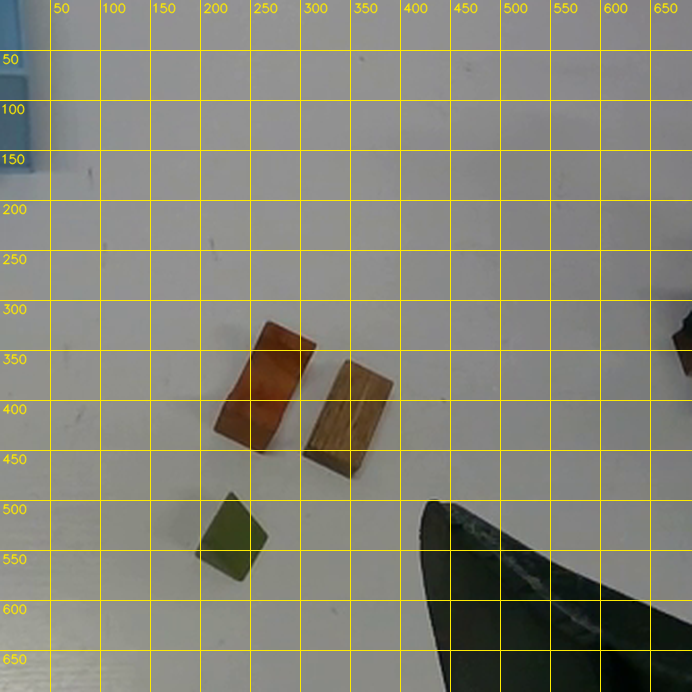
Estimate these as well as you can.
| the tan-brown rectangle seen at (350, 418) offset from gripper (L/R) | 6.9 centimetres right |
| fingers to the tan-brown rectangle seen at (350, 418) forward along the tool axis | 19.6 centimetres |
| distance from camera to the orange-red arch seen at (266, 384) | 43.0 centimetres |
